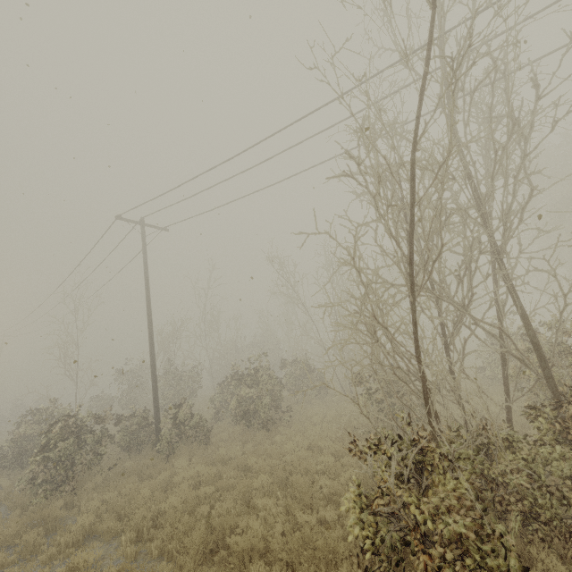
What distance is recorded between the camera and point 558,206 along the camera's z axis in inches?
794

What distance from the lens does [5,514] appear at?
34.5ft

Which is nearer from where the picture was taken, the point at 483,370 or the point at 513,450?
the point at 513,450

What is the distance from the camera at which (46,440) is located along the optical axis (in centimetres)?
1127

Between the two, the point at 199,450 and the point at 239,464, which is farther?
the point at 199,450

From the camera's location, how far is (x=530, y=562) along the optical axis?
471 centimetres

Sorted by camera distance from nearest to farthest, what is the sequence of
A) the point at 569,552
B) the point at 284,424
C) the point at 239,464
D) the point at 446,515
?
1. the point at 446,515
2. the point at 569,552
3. the point at 239,464
4. the point at 284,424

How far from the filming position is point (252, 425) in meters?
15.4

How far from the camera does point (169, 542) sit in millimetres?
7012

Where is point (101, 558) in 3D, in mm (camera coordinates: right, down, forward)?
(-4540, 6694, 7035)

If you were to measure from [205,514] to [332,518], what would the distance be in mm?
3611

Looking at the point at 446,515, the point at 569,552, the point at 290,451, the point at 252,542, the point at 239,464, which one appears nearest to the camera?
the point at 446,515

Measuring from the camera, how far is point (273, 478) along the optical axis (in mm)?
9086

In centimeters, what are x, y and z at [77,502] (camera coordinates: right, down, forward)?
(-730, 758, 1001)

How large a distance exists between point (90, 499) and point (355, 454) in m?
10.6

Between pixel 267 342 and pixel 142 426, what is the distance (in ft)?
64.2

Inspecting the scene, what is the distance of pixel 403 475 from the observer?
4633 mm

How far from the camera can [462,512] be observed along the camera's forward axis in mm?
3879

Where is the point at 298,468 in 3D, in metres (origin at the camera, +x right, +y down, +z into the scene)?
(0.38, 5.74, 8.98)

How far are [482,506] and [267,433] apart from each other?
10731 millimetres

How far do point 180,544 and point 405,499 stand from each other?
233 inches

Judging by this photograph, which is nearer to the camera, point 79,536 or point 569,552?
point 569,552
